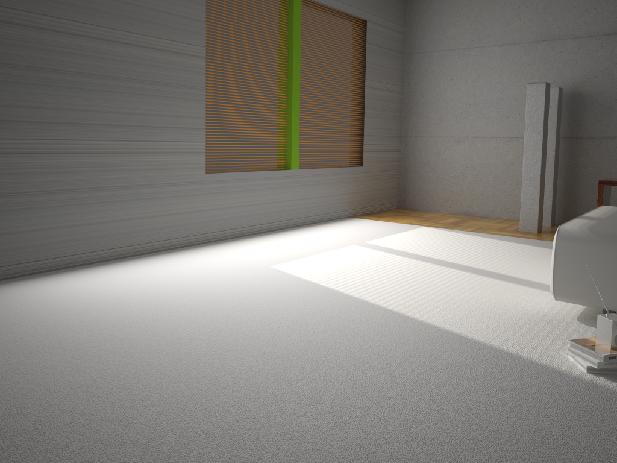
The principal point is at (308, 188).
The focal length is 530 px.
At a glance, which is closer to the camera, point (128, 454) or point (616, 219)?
point (128, 454)

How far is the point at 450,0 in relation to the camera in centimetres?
746

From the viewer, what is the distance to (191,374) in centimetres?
223

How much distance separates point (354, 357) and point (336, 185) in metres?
4.39

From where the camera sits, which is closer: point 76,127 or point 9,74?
point 9,74

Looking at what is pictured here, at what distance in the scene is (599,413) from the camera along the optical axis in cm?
196

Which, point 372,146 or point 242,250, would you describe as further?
point 372,146

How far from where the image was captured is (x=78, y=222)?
4.04 meters

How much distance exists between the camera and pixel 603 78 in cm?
637

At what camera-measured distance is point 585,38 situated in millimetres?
6454

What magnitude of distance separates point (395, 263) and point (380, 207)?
335 cm

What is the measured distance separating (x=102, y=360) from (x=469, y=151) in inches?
240

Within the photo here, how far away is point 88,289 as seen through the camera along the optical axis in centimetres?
347

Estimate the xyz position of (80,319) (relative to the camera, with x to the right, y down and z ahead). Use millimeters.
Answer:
(-1235, 706, 2885)

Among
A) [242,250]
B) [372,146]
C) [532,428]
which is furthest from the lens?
[372,146]

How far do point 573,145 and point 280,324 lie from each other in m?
5.24

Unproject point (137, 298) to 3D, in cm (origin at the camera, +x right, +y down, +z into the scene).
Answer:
(-105, 67, 329)

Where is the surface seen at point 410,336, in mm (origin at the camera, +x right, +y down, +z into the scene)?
(517, 753, 2713)

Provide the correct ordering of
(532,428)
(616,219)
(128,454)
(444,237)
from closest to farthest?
(128,454), (532,428), (616,219), (444,237)

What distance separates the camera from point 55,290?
3.42 m

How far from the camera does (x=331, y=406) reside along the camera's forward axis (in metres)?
1.98

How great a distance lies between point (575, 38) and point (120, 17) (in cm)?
531

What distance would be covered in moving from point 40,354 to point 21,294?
3.54 ft
